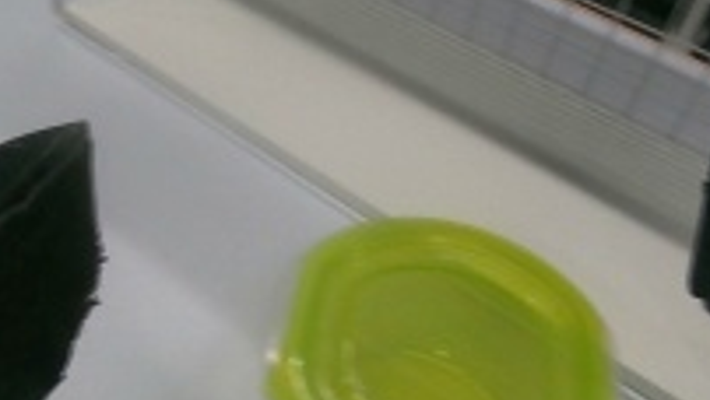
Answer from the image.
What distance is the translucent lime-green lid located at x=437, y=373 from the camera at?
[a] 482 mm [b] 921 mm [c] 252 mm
[c]
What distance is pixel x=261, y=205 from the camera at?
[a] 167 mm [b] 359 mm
[b]
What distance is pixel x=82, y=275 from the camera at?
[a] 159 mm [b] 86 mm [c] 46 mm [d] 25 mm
[b]
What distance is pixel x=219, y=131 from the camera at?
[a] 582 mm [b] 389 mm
[b]
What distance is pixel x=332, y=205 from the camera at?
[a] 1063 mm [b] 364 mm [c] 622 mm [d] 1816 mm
[b]
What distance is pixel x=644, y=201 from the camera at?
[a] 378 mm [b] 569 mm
[a]
